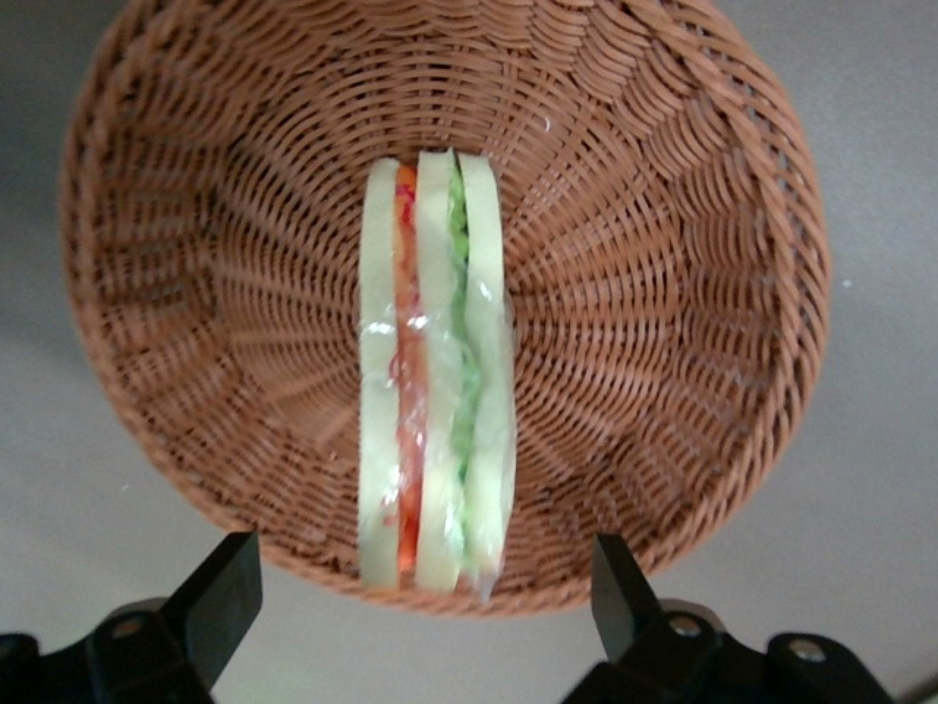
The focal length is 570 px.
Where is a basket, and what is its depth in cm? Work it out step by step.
Position in the image: (660, 220)
Edge pixels: (72, 308), (828, 308)
Size in the image = 828 - 72 = 756 px
Real size ≈ 29.0 cm
Depth = focal length · real size / size in the image = 570 · 29.0 / 756 = 21.9 cm
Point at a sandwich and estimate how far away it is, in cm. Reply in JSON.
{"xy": [436, 374], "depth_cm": 18.7}
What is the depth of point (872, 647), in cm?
33.2
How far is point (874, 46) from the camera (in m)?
0.20
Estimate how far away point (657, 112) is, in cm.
19.4
